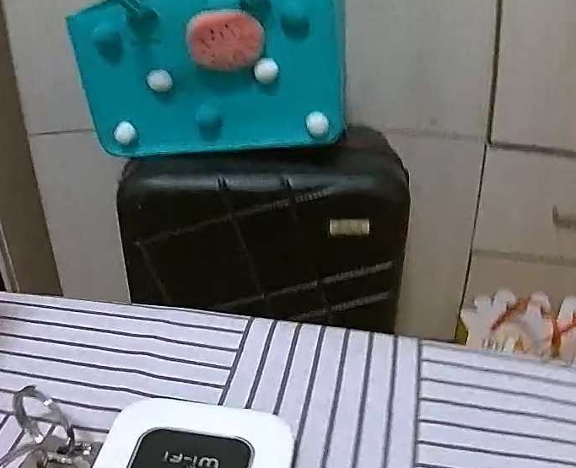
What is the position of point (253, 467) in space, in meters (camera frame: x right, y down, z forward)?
(-0.010, 0.070, 0.179)

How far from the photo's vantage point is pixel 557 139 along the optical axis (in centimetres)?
90.9

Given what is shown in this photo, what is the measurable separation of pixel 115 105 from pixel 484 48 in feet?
1.686

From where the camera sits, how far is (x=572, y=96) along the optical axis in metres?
0.874

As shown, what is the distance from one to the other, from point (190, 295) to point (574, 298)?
0.678m

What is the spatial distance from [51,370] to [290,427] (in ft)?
0.339

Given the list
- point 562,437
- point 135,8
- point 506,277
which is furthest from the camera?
point 506,277

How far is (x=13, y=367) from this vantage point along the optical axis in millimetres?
236

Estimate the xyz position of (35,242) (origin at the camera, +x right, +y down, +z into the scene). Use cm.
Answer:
(-53.6, 0.3, 128.1)

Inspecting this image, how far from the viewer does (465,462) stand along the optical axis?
202 millimetres

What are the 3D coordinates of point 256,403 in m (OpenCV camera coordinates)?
(-0.011, 0.061, 0.223)

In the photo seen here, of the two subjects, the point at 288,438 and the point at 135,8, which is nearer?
the point at 288,438

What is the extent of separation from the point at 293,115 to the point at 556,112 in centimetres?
42.5

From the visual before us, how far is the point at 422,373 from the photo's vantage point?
24.1cm

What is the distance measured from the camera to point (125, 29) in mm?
693

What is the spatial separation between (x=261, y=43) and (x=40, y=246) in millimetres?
825

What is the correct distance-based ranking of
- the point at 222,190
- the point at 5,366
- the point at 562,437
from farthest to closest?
1. the point at 222,190
2. the point at 5,366
3. the point at 562,437

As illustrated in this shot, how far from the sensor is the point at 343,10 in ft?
2.732

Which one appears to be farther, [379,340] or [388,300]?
[388,300]

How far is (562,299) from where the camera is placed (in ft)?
3.403

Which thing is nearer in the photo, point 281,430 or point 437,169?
point 281,430

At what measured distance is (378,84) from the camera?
35.41 inches

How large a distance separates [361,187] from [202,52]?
0.778 ft
